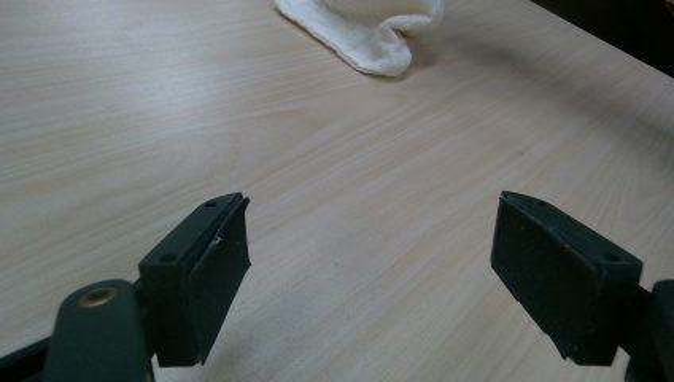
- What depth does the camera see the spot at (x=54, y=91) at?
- Around 184 mm.
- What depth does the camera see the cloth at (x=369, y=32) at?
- Around 317 mm.
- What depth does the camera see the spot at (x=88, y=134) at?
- Around 172 mm.
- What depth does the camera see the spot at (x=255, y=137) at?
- Around 199 mm.
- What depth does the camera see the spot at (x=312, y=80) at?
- Around 249 mm.
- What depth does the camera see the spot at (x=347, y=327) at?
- Around 143 mm.
